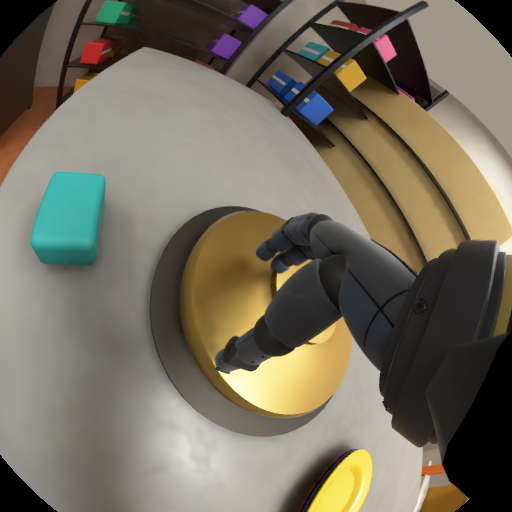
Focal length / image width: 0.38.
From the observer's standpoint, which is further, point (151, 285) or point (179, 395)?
point (151, 285)

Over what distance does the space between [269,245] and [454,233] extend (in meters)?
1.350

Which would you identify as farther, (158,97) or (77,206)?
(158,97)

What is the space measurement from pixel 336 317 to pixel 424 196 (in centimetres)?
141.5

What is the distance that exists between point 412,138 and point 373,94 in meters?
0.573

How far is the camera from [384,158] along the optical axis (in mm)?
1092

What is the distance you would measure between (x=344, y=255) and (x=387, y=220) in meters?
1.386

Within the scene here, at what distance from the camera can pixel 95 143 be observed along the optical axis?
0.560 feet

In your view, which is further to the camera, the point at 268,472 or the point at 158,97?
the point at 158,97

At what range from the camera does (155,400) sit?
112mm

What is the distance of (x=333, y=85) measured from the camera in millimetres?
1035

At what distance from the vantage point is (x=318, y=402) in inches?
6.34

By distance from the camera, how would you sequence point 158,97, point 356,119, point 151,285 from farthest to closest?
point 356,119, point 158,97, point 151,285

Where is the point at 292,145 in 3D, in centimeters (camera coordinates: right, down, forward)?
(14.8, -44.7, 69.5)

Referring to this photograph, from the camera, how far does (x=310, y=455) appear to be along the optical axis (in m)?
0.151

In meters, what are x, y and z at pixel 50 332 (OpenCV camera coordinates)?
(-0.159, 0.059, 0.081)

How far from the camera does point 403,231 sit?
103.2cm

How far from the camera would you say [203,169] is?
0.280m

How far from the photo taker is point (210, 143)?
331 millimetres

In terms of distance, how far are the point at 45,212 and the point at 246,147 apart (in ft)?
1.395

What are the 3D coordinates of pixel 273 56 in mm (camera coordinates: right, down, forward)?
(157, -1794, 1093)

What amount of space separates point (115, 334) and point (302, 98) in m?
1.405

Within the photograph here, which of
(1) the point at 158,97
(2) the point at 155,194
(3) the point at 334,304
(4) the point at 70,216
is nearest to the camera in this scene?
(3) the point at 334,304
